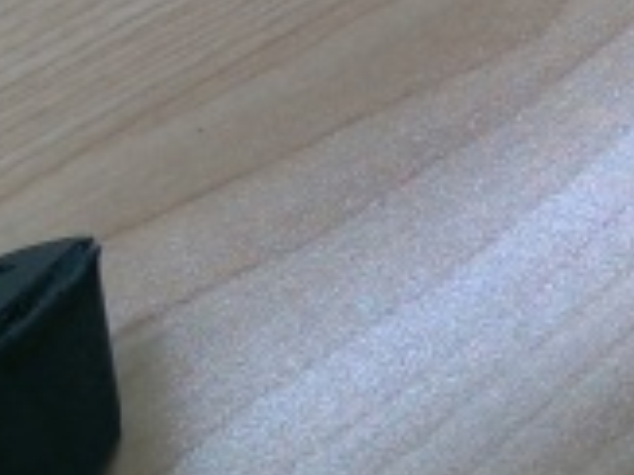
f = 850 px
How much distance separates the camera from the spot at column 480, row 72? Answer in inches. Approximately 4.6 inches.
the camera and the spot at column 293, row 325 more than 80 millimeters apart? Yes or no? yes
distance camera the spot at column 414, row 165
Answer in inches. It's roughly 4.5 inches from the lens.
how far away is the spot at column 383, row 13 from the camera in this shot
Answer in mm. 124 millimeters or so.
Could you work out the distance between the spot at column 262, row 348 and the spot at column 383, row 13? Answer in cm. 5.2 centimeters
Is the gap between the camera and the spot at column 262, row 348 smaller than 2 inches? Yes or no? no
